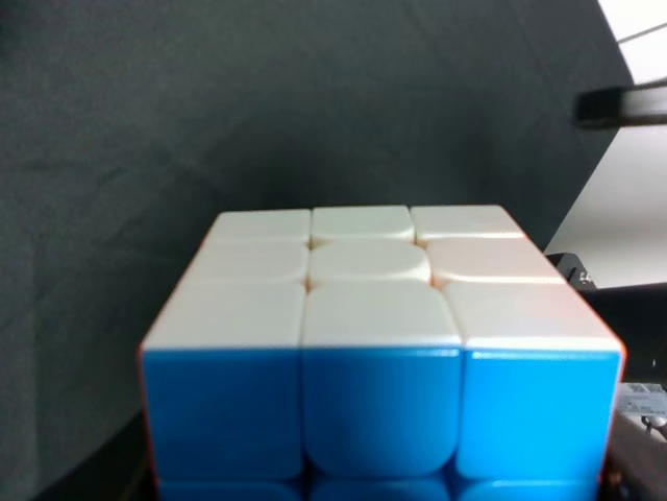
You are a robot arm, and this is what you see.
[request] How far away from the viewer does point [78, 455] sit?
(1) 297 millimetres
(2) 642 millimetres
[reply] (1)
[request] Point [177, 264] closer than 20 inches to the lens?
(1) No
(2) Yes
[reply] (2)
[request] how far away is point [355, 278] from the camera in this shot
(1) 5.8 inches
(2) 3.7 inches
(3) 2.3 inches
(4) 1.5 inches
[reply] (2)
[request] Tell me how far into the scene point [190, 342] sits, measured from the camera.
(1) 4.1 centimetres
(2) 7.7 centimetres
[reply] (2)
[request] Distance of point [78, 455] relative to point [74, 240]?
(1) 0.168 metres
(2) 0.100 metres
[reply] (2)
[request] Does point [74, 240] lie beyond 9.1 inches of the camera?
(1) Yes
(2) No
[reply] (1)
